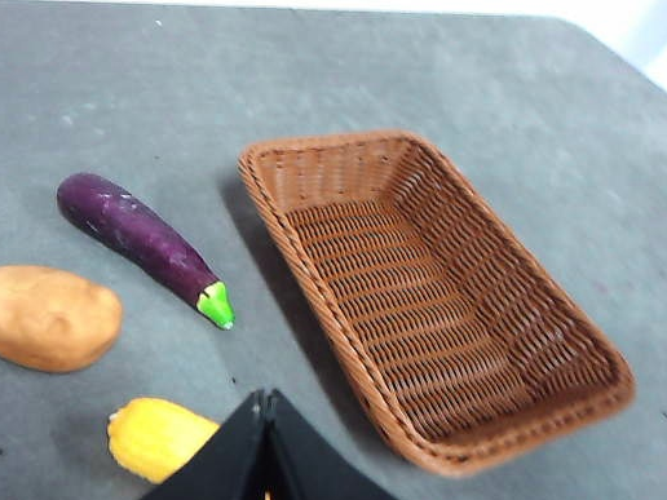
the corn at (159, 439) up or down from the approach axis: Down.
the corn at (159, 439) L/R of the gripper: Left.
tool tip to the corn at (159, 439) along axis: 0.15 m.
